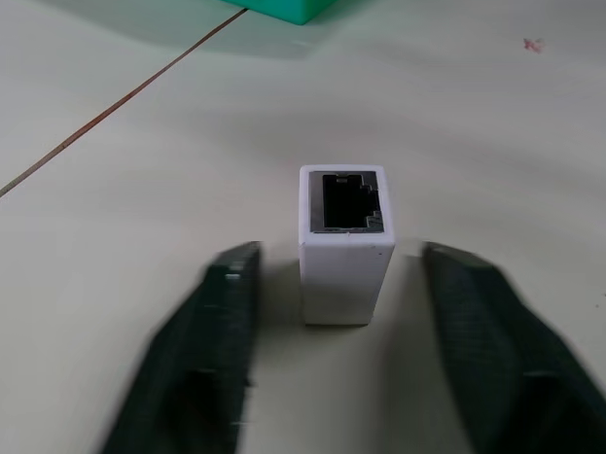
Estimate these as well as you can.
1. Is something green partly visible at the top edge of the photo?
Yes, it is.
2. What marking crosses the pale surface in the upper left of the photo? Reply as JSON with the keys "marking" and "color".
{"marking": "thin straight line", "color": "reddish-brown"}
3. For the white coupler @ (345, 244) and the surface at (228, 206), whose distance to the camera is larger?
The surface at (228, 206) is more distant.
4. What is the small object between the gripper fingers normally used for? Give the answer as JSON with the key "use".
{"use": "connecting network cables"}
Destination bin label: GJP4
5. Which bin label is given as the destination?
GJP4
